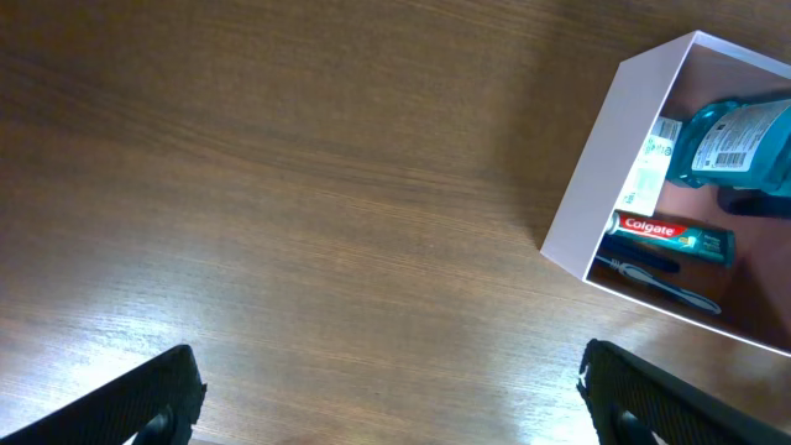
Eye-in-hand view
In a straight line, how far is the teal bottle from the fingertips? 33.4 centimetres
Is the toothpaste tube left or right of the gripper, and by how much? 28.8 centimetres to the right
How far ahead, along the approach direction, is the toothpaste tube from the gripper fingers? 25.6 centimetres
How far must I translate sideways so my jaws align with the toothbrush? 22.4 centimetres to the right
